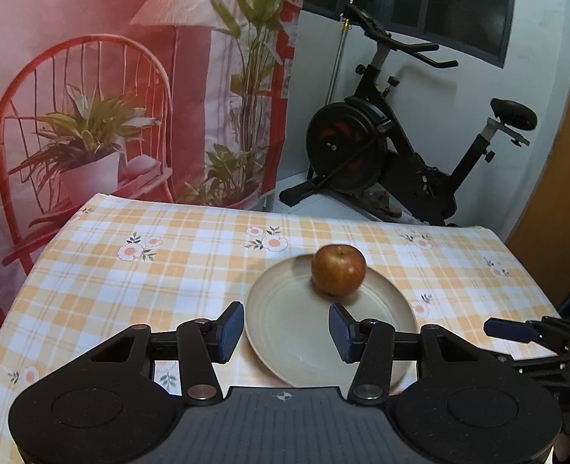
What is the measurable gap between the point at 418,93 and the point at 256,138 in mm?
954

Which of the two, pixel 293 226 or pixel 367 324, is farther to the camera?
pixel 293 226

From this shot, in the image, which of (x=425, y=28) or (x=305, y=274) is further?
(x=425, y=28)

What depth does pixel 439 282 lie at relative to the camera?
39.0 cm

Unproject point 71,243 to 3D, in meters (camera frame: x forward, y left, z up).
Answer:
(0.350, 0.334, -0.015)

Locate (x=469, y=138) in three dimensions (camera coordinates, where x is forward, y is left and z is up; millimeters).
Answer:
(1129, -910, 470)

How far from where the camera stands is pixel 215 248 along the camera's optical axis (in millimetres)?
394

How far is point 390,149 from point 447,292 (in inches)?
41.12

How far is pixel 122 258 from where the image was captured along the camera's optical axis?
0.348 m

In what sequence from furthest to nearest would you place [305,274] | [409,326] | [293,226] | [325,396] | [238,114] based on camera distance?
[238,114] → [293,226] → [305,274] → [409,326] → [325,396]

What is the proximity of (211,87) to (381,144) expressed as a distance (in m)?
0.853

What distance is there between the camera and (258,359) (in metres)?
0.266

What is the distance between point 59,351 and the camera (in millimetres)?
216

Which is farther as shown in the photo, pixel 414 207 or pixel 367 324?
pixel 414 207

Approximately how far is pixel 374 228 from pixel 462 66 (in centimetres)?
118.3

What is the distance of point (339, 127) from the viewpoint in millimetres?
1323

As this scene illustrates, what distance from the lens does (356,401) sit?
5.6 cm

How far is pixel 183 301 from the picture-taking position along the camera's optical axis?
311 mm

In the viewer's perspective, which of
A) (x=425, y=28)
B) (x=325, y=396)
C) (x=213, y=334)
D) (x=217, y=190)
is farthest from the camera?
(x=425, y=28)

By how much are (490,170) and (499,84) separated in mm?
440

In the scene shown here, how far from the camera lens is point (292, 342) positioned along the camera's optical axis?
28.3 centimetres

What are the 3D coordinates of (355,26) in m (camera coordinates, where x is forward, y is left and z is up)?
(1.282, -0.408, 1.192)

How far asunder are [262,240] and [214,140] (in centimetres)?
45.1
